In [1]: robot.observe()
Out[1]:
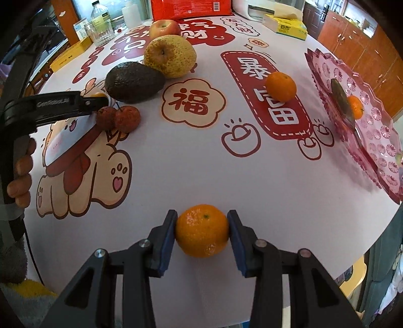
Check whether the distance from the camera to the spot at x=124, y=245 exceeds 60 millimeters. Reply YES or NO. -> YES
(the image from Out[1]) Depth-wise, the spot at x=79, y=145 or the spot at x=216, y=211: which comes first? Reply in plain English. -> Closer: the spot at x=216, y=211
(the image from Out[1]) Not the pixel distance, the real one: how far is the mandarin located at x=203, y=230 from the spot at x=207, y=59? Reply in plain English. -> About 260 millimeters apart.
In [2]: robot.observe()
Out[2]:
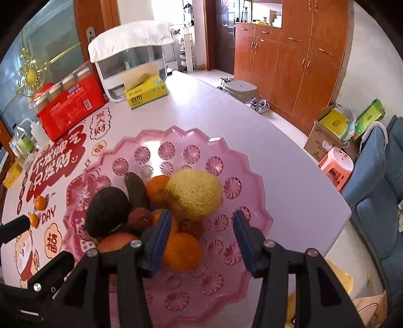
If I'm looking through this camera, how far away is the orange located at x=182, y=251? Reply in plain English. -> 148 millimeters, roughly.
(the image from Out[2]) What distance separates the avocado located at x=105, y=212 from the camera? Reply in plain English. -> Its depth is about 161 millimeters.
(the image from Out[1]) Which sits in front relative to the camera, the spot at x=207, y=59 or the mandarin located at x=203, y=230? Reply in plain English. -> The mandarin located at x=203, y=230, I think.
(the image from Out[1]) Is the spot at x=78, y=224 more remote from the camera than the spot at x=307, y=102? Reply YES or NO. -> NO
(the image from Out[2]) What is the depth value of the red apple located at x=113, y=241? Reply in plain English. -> Close to 133 millimeters.
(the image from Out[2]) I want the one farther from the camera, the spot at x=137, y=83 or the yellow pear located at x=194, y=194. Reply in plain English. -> My answer is the spot at x=137, y=83.
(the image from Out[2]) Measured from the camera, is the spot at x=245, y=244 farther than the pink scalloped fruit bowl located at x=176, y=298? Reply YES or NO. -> NO
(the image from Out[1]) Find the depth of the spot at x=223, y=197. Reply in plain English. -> Around 140 millimeters.
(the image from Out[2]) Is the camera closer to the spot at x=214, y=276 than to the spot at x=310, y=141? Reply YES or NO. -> YES
